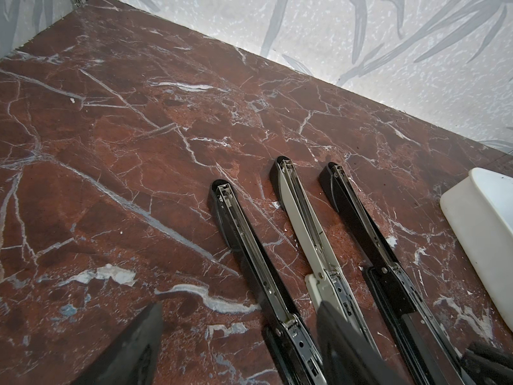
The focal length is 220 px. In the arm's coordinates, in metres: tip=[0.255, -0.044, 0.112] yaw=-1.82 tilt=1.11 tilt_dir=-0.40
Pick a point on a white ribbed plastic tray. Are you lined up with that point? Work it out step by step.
White ribbed plastic tray: at (494, 211)
Spot straight below the gripper: (197, 336)
Error right in the picture: about 0.378 m
Error up in the picture: about 0.131 m
Picture right, in the arm's axes = (cos(yaw), sin(yaw)) = (cos(-1.82), sin(-1.82)) = (-0.247, -0.969)
Picture up, in the arm's axes = (-sin(yaw), cos(yaw)) = (0.969, -0.247)
Move = error right * picture right + error up * picture up = 0.378 * (-0.247, -0.969) + 0.131 * (0.969, -0.247) = (0.034, -0.399) m
New position = tip + move = (0.255, -0.044) + (0.034, -0.399) = (0.289, -0.443) m
Length of the move = sqrt(0.034^2 + (-0.399)^2) = 0.400 m
Lined up (within 0.02 m)? 0.400 >= 0.02, so no
